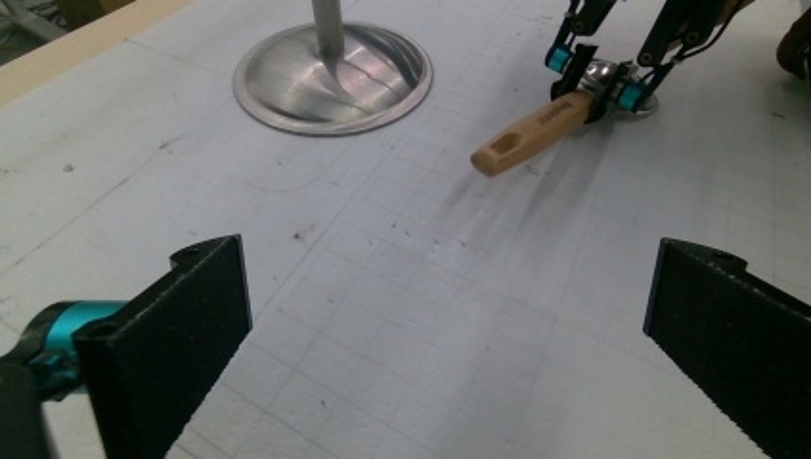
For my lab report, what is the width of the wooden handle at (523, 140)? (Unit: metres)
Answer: 0.021 m
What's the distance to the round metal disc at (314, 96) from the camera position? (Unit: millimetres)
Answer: 293 mm
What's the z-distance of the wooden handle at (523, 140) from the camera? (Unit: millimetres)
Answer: 229 mm
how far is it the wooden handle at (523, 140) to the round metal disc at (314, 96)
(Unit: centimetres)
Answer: 15.1 cm
